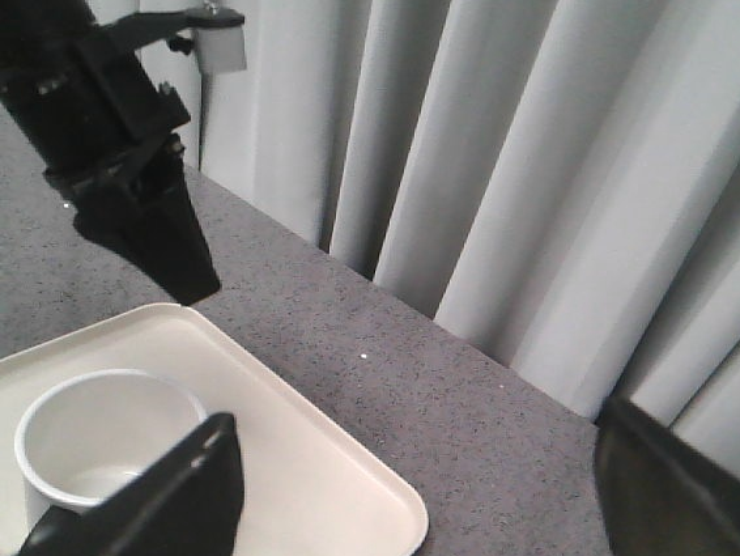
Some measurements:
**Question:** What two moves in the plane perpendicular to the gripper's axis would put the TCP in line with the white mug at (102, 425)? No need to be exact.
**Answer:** Left: 20 centimeters, then down: 15 centimeters.

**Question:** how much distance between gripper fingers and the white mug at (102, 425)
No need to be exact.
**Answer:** 35 centimeters.

